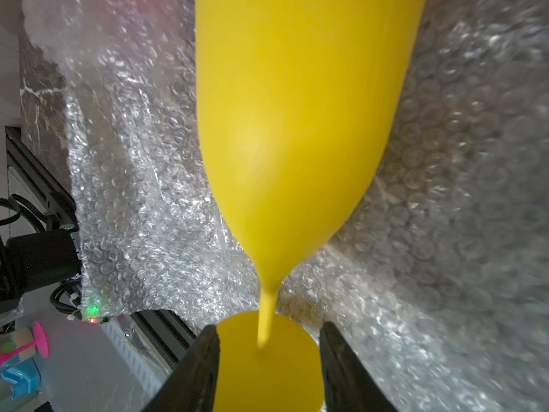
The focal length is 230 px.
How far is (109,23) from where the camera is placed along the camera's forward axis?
0.418ft

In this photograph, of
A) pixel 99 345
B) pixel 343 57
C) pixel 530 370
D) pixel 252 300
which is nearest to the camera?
pixel 343 57

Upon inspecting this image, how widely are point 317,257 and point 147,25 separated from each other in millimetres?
169

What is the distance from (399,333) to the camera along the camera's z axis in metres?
0.133

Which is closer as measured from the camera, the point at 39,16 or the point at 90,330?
the point at 39,16

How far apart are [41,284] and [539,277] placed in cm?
42.8

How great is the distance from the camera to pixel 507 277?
106mm

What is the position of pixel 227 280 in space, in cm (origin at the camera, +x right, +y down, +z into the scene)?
(-3.9, 5.7, 18.9)

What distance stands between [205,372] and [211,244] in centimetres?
11.5

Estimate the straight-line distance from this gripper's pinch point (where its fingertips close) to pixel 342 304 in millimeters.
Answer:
69

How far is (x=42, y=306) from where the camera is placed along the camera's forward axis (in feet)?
1.448

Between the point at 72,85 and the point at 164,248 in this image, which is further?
the point at 164,248

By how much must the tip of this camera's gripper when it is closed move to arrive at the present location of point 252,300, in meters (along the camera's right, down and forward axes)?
(-0.015, 0.019, 0.085)

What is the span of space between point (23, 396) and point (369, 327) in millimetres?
796

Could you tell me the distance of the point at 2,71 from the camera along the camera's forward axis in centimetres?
37.5

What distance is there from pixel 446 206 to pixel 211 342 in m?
0.119

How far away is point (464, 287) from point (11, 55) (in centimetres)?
65.4

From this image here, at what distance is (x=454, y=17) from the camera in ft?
0.340

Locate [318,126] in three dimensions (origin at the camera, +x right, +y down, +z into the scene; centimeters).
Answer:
(1.3, -2.1, 6.7)

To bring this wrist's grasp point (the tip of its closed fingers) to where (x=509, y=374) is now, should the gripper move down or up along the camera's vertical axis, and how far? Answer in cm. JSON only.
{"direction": "down", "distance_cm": 2.4}

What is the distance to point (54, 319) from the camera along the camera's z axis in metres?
0.418

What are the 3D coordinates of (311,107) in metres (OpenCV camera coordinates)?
(0.010, -0.026, 0.065)

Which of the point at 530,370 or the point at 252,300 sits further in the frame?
the point at 252,300

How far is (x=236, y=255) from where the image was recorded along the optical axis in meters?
0.180

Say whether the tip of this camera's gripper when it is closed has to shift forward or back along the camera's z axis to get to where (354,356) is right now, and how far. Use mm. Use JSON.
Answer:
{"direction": "back", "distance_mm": 20}

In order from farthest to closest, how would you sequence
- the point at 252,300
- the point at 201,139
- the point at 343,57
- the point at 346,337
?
1. the point at 252,300
2. the point at 346,337
3. the point at 201,139
4. the point at 343,57

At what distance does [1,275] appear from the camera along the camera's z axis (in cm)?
23.3
